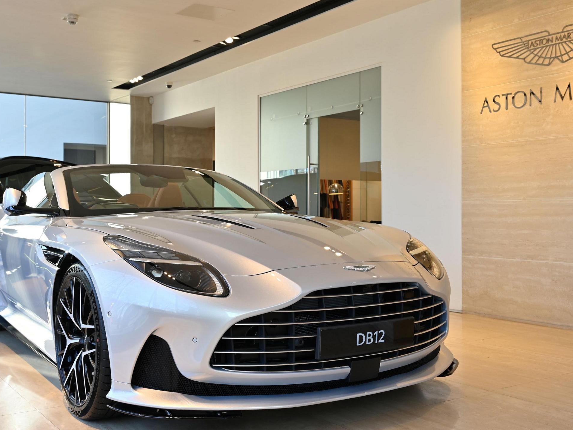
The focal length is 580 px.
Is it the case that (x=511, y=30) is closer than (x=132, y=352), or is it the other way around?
(x=132, y=352)

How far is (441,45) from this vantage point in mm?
5384

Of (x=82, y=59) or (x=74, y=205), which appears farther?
(x=82, y=59)

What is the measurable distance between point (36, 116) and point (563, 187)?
10.2 meters

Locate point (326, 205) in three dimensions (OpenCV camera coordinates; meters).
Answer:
(0.48, -0.11, 6.83)

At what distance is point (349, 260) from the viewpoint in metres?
2.05

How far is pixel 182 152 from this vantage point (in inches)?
462

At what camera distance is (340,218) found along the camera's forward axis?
6708mm

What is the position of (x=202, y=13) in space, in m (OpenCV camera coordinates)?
(-0.88, -2.11, 6.12)

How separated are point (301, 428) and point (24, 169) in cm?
451

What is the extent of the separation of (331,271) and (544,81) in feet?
11.3

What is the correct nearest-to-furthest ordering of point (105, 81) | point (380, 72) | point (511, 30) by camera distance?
point (511, 30), point (380, 72), point (105, 81)

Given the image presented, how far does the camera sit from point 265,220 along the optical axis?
98.5 inches

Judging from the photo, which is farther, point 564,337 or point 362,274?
point 564,337

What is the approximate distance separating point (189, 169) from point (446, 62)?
3.10 metres

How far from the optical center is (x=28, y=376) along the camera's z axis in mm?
2831

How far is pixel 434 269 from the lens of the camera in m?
2.35

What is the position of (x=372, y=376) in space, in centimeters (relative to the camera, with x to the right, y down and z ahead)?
(30, 56, 200)

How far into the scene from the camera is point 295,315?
1855 millimetres

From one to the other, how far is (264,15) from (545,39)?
9.39ft

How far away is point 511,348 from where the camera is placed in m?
3.61

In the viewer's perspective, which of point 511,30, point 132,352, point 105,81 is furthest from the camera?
point 105,81

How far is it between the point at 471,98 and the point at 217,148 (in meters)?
4.95
